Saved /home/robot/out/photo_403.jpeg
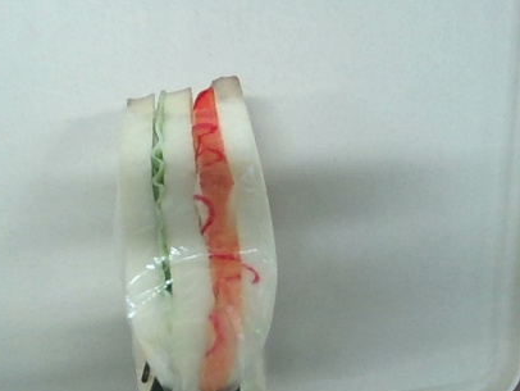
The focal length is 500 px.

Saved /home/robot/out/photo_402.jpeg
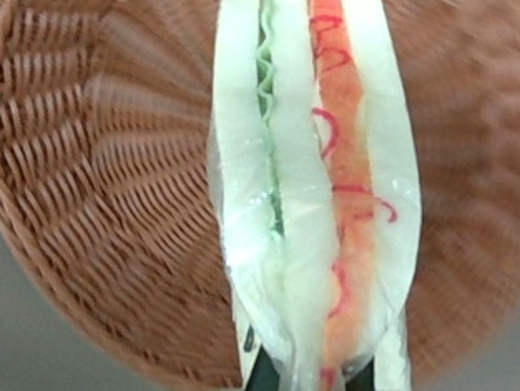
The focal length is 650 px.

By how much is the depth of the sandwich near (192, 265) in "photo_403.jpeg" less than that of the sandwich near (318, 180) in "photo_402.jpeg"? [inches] 0.9 inches
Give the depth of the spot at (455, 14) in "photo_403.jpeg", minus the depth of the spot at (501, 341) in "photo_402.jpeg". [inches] -4.8 inches
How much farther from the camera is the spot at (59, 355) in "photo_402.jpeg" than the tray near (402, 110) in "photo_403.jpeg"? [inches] 7.3 inches
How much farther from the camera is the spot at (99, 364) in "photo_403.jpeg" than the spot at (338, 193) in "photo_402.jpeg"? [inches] 3.9 inches
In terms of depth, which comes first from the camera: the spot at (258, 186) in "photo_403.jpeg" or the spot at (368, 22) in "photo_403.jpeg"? the spot at (258, 186) in "photo_403.jpeg"
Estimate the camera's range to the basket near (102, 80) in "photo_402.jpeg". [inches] 14.4 inches
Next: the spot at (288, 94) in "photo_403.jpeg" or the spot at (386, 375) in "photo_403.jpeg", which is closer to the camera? the spot at (288, 94) in "photo_403.jpeg"
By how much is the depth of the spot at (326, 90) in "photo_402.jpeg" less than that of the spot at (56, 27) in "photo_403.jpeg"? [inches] 2.1 inches
